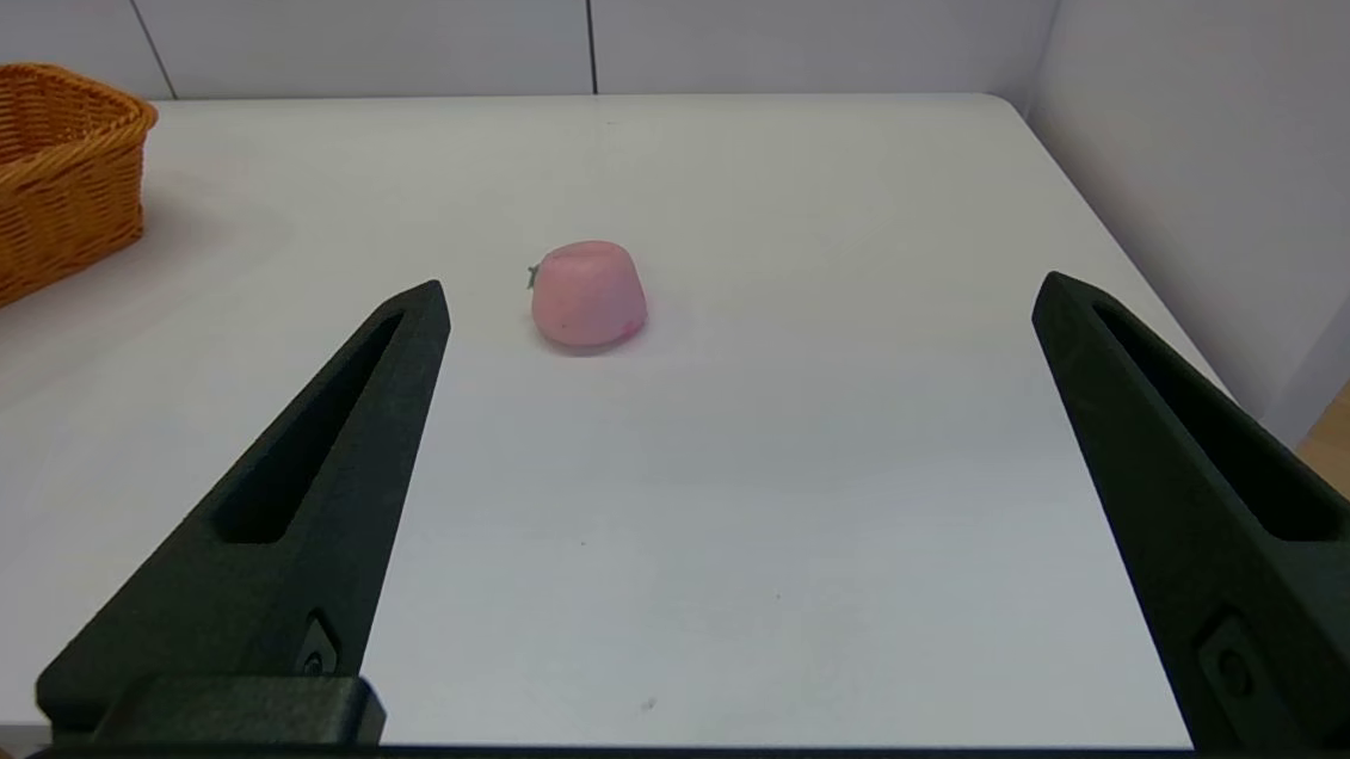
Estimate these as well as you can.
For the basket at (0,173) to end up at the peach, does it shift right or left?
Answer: right
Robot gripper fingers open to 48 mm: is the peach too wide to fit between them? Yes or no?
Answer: yes
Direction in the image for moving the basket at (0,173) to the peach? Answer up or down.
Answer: down
